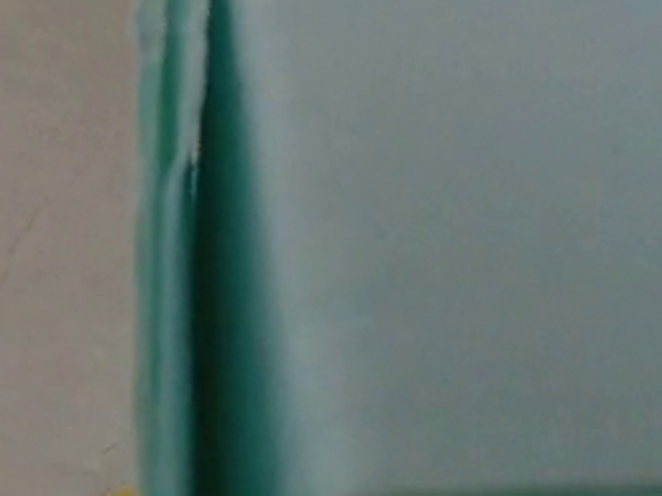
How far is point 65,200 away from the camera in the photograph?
0.143m

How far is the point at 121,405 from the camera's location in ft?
0.544

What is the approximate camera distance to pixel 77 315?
155 mm

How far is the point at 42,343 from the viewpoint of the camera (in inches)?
6.19

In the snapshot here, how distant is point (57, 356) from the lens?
159mm

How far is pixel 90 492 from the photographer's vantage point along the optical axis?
17.6 cm

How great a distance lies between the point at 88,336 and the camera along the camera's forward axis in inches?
6.20
